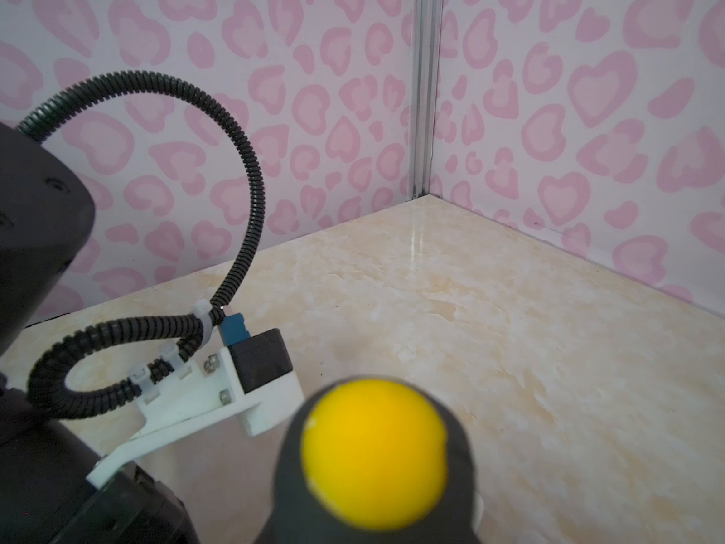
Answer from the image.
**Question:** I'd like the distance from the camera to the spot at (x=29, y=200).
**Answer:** Around 3 inches.

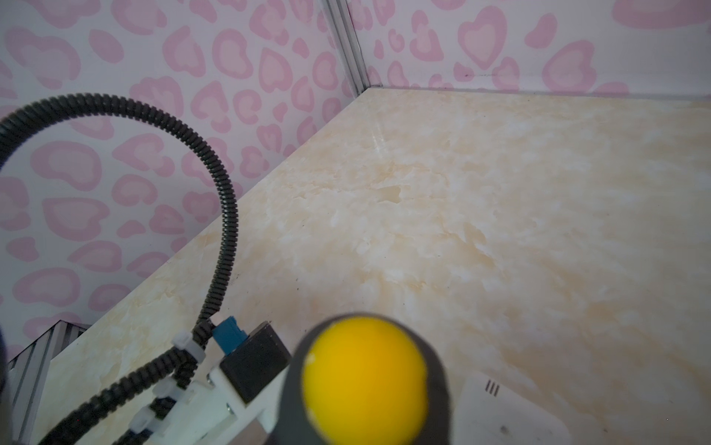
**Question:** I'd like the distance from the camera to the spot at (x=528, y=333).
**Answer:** Around 7 inches.

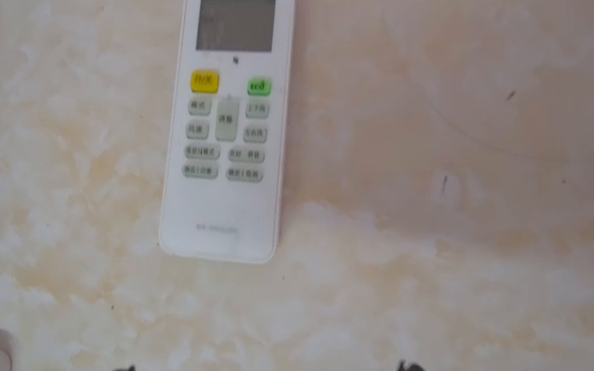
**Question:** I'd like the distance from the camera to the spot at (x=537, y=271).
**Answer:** Around 7 inches.

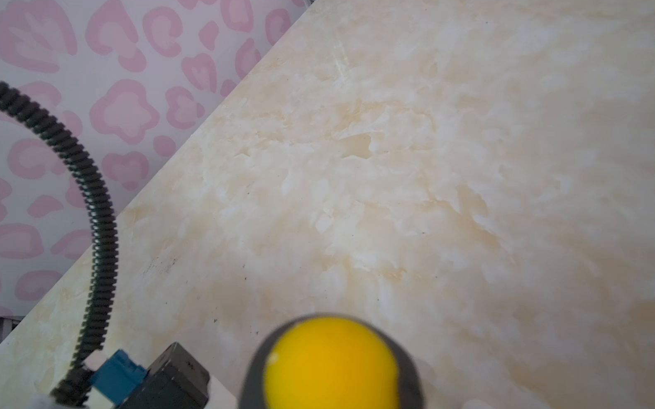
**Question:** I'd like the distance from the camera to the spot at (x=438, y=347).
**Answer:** Around 6 inches.

